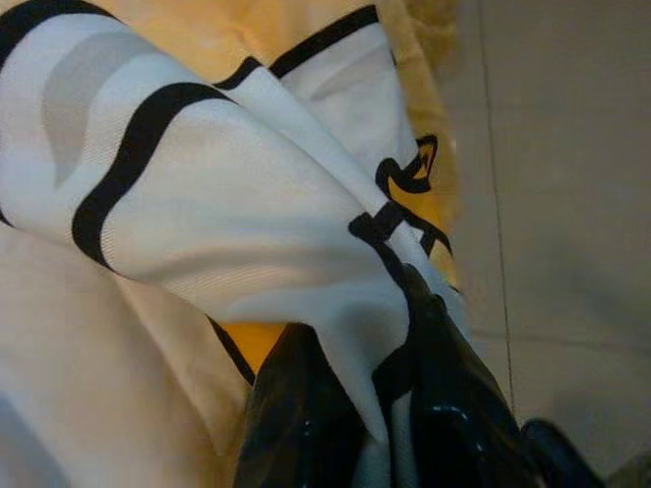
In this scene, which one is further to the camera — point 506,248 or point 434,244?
point 506,248

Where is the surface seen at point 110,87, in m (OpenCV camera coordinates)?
(-0.039, -0.028, 0.074)

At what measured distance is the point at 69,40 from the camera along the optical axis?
0.077 m

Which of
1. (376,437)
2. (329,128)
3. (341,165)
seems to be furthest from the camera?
(329,128)

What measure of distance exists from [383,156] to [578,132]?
3.176 ft

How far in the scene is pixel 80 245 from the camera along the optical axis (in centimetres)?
7.7

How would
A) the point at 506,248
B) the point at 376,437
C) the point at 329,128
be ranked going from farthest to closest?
the point at 506,248
the point at 329,128
the point at 376,437

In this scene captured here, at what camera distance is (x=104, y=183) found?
7.5cm

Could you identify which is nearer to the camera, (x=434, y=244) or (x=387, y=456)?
(x=387, y=456)

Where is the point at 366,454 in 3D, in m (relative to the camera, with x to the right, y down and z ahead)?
(0.005, 0.031, 0.061)

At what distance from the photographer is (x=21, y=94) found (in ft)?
0.253

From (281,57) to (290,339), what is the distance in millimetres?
99

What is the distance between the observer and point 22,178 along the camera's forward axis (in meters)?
0.079

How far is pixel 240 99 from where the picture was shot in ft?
0.330

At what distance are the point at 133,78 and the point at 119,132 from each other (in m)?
0.010

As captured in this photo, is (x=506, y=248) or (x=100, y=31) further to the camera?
(x=506, y=248)

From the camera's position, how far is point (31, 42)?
77mm

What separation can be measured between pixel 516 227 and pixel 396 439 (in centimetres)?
83.4

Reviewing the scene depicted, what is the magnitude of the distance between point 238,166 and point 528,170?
92.4cm

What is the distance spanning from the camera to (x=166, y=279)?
0.074 metres

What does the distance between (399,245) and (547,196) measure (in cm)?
87.7

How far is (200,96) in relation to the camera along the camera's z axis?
0.076 m

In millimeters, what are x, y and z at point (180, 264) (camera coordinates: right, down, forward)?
(-26, 4, 72)
